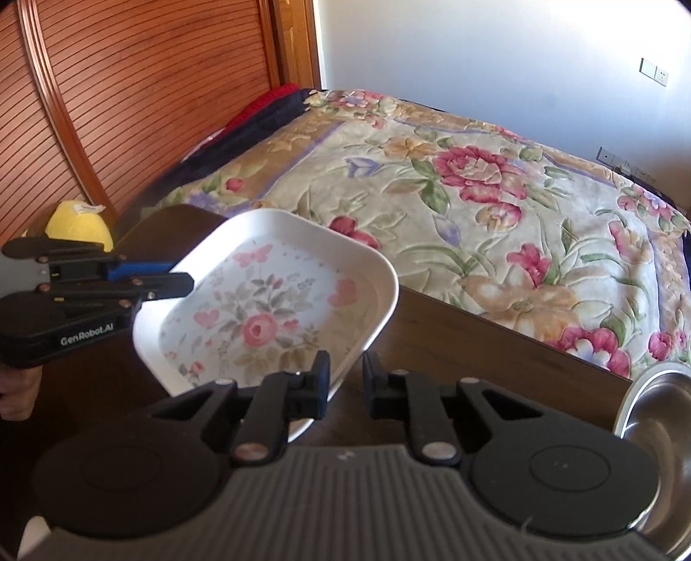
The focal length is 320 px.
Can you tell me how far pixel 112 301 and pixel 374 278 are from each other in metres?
0.16

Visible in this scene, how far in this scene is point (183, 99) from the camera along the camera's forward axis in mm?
671

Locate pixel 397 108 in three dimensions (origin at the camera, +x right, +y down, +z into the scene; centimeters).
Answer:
(17.6, -61.6, 99.8)

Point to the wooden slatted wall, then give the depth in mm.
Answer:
[108,94], 475 mm

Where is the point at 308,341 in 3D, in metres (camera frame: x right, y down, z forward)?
(-0.024, 0.035, 0.188)

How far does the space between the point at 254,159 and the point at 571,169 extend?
3.064 ft

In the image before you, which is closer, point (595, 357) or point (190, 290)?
point (190, 290)

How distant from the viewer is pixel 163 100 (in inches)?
24.41

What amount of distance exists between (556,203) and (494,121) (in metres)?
1.09

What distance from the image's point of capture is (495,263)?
22.48 inches

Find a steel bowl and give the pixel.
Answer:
(657, 414)

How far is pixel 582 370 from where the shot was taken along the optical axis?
0.16 meters

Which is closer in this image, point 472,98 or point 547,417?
point 547,417

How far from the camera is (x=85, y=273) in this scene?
16.1cm

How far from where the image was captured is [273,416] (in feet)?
0.23

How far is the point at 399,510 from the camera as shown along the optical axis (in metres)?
0.04

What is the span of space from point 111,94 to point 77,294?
69.1 centimetres

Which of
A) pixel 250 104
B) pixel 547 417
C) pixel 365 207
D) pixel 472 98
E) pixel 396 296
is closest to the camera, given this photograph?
pixel 547 417

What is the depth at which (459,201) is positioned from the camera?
680mm
